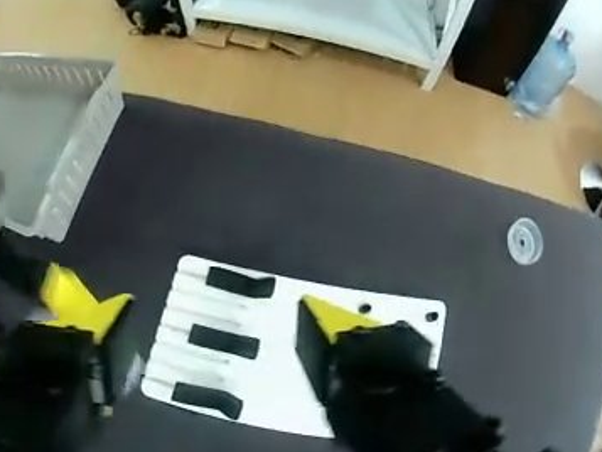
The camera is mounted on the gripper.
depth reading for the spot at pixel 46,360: 6.4 centimeters.
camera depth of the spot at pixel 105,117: 37.8 centimeters.
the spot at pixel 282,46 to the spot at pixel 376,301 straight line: 133.8 centimeters.
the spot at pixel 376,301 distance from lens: 37.0 centimeters.
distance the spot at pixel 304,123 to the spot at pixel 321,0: 62.7 centimeters.
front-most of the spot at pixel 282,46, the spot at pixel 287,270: The spot at pixel 287,270.
